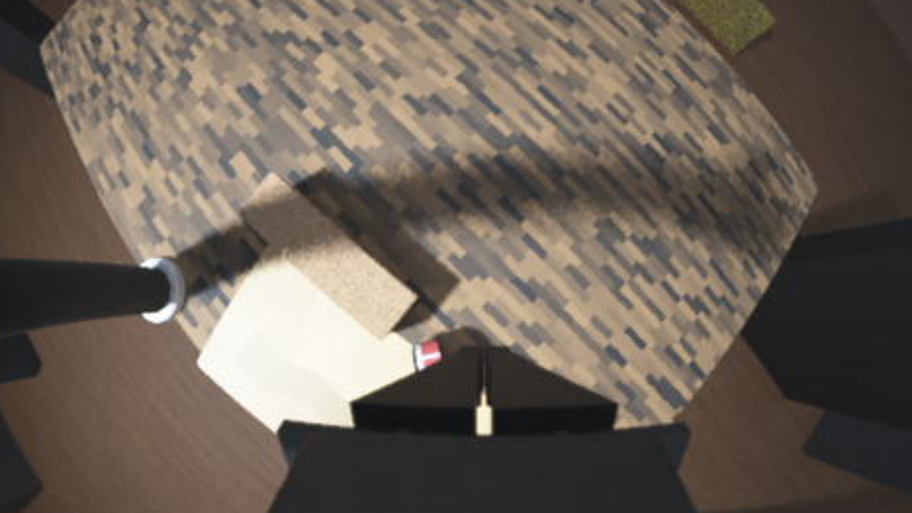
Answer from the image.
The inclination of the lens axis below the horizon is 84°.
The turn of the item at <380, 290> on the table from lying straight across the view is 39°.
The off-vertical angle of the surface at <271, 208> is 90°.
